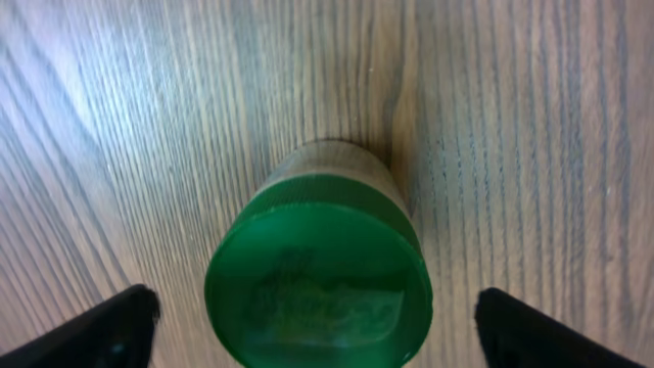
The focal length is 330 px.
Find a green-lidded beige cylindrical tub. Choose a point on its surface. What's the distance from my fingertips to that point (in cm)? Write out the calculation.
Where the fingertips would meet: at (323, 304), depth ~ 9.5 cm
Green-lidded beige cylindrical tub: at (319, 286), depth ~ 9.0 cm
Ahead = object depth - fingertip depth = 9.0 - 9.5 = -0.5 cm
Right of the fingertips ~ -0.1 cm
Down from the fingertips ~ -0.7 cm
Straight-line distance = sqrt(ahead**2 + right**2 + down**2) = sqrt((-0.5)**2 + (-0.1)**2 + (-0.7)**2) = 0.9 cm
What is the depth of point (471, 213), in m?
0.171
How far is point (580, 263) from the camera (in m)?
0.175
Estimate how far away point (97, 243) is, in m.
0.193
